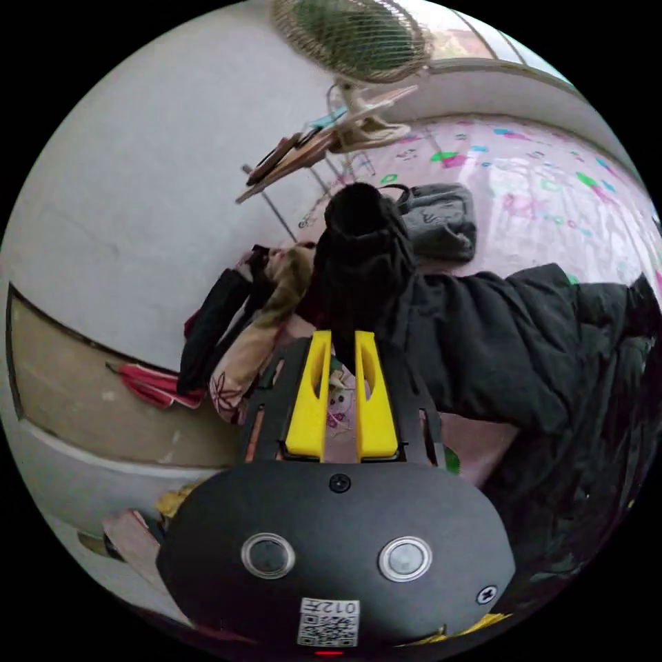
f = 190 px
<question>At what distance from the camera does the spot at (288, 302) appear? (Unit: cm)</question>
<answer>42.0 cm</answer>
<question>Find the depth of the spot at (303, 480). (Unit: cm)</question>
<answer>4.6 cm</answer>
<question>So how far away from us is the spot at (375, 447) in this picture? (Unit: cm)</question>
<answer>6.1 cm</answer>
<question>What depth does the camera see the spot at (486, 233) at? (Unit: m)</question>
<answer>0.370 m</answer>
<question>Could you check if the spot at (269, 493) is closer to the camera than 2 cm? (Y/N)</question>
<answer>N</answer>
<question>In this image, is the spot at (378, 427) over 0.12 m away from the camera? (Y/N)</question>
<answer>N</answer>
